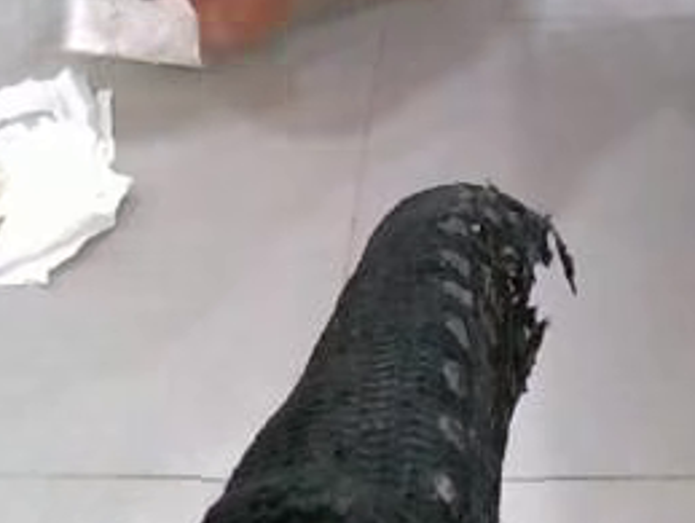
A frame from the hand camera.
Tell me how far into the scene the spot at (x=57, y=28) sits, measured from the camera. Report lengths in feet. Round it. ~5 feet
distance from camera to the spot at (x=71, y=336) in feet? Round it. ~4 feet
Estimate the distance between the camera and the spot at (x=127, y=229). Report lengths in feet. Round it. ~4 feet
What's the depth of the spot at (x=6, y=127) in this frame in feet? Round it. ~4 feet
please estimate depth for the spot at (x=159, y=33)
Report lengths in feet. Round it. ~4 feet
How far does the camera sit from the spot at (x=181, y=49) in feet? Round it. ~4 feet
Is the gap between the camera and the spot at (x=446, y=341) smaller than 0.1 feet? Return a boolean. false
